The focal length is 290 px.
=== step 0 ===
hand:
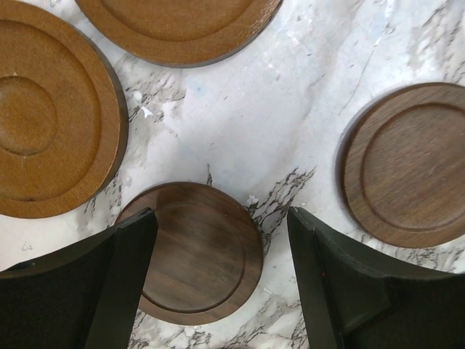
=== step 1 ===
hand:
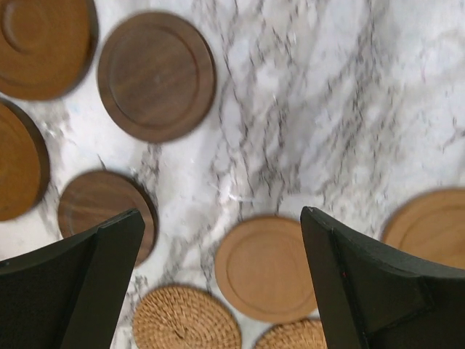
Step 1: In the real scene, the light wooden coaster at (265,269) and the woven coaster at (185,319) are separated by 9 cm, point to point.
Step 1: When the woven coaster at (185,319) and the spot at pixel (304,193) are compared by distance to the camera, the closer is the spot at pixel (304,193).
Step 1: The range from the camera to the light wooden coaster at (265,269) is 22 cm.
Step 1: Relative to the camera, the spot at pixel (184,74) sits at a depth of 20 cm.
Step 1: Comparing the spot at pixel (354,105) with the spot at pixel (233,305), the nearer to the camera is the spot at pixel (354,105).
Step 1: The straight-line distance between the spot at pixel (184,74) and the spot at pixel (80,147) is 11 cm.
